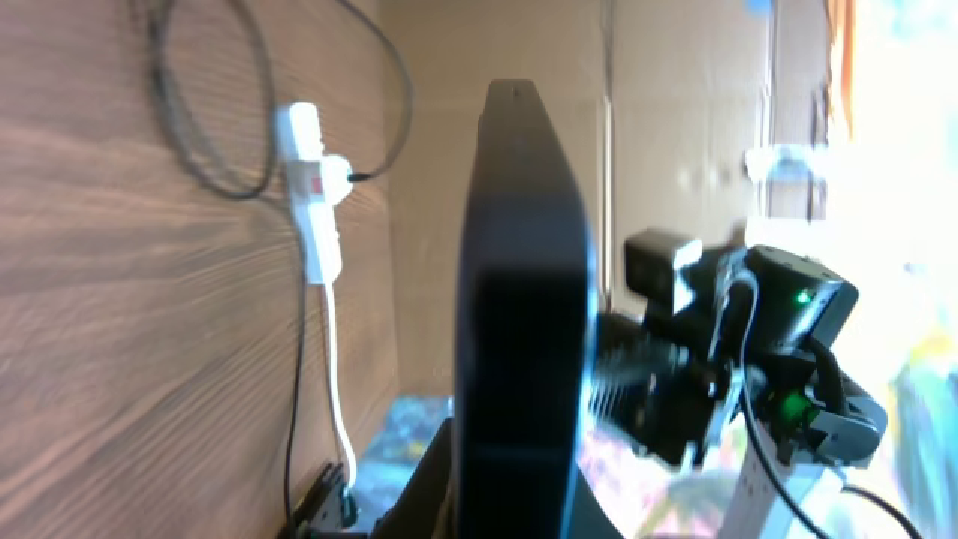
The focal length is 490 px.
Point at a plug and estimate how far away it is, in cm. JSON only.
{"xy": [318, 171], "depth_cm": 51.2}
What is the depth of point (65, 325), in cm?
26.1
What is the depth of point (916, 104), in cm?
92.0
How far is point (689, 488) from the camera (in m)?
1.04
